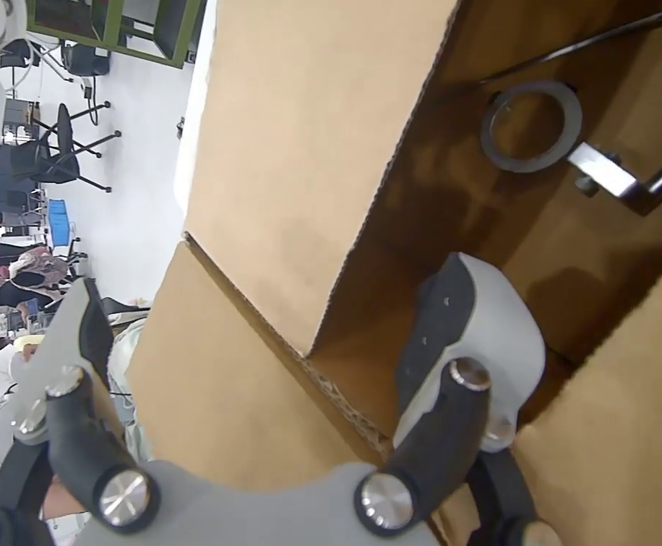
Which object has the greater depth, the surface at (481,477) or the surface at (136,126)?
surface at (136,126)
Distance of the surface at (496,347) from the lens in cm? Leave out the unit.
9
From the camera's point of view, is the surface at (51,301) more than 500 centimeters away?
no
